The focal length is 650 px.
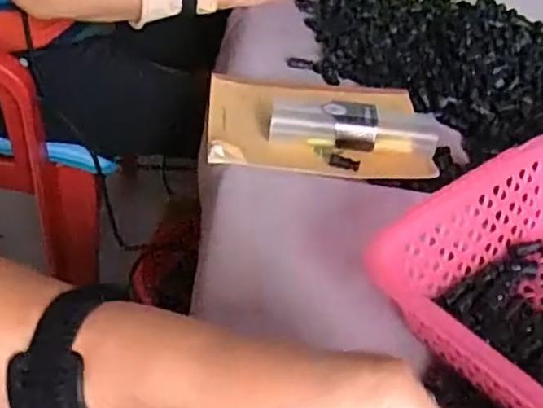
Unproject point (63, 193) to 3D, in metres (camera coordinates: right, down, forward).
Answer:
(-0.269, -0.015, 0.857)

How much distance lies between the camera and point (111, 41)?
0.81 meters

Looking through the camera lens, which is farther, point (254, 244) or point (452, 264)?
point (254, 244)

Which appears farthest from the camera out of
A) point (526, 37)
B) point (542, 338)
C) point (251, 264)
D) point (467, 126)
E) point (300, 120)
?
point (526, 37)

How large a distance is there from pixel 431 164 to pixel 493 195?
12.5cm

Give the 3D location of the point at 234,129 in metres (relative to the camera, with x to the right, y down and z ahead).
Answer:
(-0.035, -0.071, 0.616)

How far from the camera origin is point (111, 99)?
836 millimetres

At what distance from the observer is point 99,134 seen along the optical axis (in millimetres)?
849

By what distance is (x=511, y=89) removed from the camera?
27.71 inches

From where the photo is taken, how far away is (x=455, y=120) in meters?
0.68

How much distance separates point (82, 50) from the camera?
80.3 centimetres

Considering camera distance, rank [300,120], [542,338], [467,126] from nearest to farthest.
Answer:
[542,338], [300,120], [467,126]

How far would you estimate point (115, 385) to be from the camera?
0.944 feet

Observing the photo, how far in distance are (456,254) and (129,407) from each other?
0.26 metres

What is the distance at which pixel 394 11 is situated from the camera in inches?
33.31

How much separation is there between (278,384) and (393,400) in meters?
0.05

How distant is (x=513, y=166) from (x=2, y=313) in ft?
1.14

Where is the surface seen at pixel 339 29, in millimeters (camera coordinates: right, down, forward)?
(86, -222, 815)

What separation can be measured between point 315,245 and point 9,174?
0.49 m

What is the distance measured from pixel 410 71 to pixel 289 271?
0.34 metres

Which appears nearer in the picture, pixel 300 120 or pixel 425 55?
pixel 300 120

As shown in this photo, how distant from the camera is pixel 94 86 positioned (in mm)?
824

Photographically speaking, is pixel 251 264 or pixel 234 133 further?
pixel 234 133
